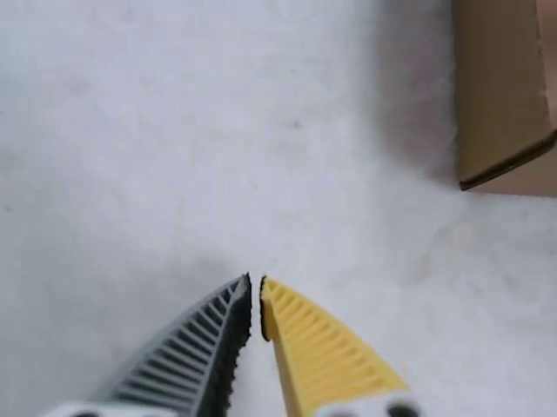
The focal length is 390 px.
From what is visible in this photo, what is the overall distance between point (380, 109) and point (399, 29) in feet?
0.098

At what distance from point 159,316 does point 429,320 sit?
0.092 metres

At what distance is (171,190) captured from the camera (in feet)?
0.443

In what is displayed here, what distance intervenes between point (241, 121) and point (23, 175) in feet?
0.246

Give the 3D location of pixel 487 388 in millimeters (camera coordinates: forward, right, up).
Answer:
(135, 74, -63)

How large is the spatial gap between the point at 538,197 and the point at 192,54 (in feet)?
0.433

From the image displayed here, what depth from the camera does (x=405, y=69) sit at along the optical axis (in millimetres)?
141

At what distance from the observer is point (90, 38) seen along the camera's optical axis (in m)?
0.140

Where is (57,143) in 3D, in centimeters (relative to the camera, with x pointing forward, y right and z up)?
(13.4, -7.2, 2.1)

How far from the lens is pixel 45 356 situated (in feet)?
0.431

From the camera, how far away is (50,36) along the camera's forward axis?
13.7cm

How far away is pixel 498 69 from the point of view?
0.388ft

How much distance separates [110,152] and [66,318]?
57 mm

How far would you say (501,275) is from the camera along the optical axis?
0.455ft

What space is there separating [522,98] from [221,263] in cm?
10.2

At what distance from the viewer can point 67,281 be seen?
131 millimetres

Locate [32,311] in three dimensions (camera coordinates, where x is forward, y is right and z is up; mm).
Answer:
(131, -78, -35)

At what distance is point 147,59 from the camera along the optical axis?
13.7 centimetres
